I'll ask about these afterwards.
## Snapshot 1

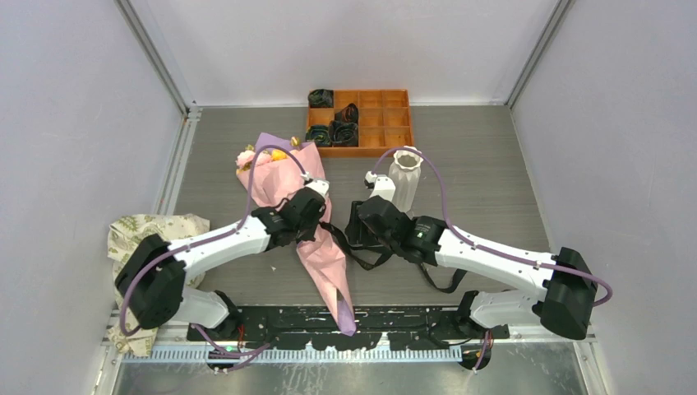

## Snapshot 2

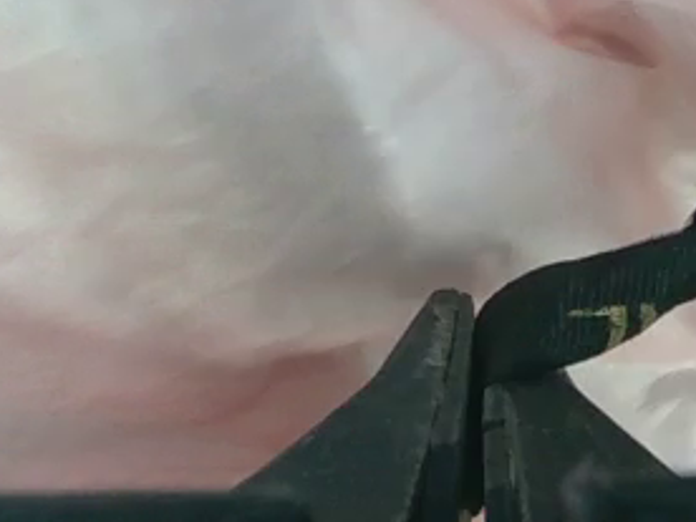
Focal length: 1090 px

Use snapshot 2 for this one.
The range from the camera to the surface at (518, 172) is 15.3 cm.
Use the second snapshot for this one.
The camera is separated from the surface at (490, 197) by 15.3 cm.
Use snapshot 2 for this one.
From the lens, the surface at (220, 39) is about 15.2 cm away.
